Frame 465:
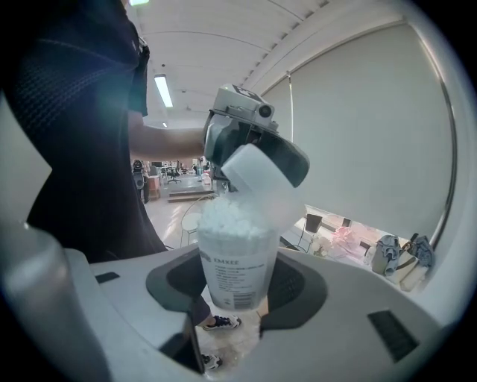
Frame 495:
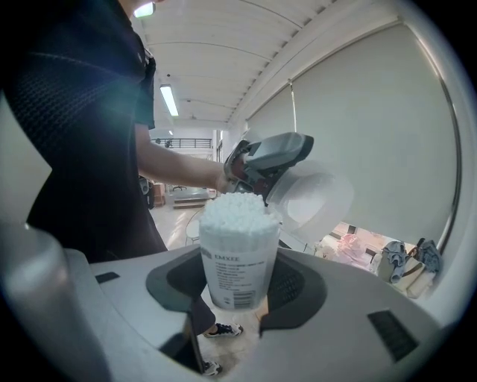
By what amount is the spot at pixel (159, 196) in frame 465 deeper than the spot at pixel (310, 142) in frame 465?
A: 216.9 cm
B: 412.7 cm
A
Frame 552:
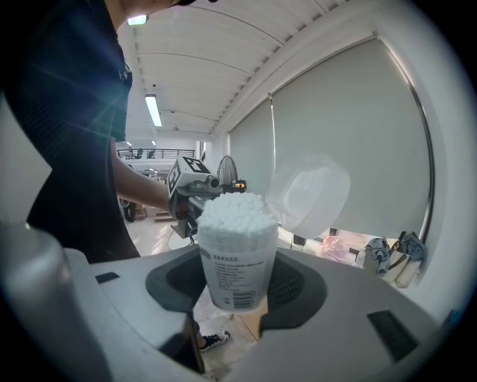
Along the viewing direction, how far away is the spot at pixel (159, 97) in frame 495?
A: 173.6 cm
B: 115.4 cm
A
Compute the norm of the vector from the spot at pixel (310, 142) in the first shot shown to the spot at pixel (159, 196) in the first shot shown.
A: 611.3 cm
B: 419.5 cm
B
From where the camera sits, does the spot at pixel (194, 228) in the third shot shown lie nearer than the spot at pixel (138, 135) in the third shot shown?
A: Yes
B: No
A
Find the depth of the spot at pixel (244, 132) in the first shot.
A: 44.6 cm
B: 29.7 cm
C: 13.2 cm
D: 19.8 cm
C
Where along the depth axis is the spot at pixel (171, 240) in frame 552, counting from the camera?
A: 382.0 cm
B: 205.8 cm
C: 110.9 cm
C
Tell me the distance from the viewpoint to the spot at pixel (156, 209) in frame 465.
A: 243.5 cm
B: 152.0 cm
A
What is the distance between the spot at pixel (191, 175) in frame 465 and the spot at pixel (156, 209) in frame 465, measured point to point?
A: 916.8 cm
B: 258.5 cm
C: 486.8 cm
B
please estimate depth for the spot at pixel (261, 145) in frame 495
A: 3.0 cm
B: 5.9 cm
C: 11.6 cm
C
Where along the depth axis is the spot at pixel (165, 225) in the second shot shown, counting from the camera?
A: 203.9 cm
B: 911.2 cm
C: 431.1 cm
A
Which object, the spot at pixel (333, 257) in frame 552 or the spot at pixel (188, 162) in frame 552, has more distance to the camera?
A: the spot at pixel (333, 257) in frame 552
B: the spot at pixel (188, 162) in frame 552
A
